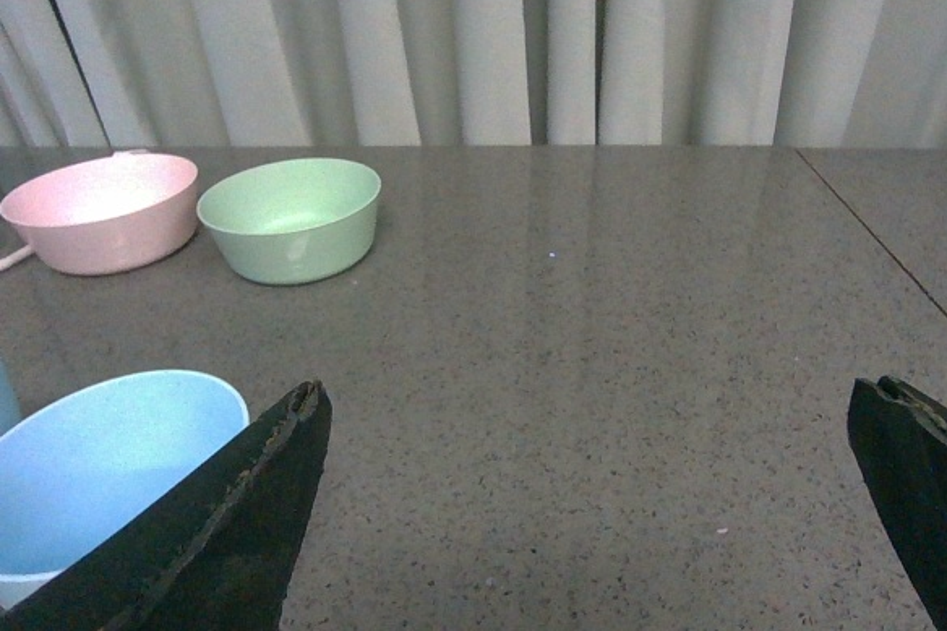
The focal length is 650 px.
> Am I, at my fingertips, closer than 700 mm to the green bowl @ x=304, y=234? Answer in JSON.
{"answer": true}
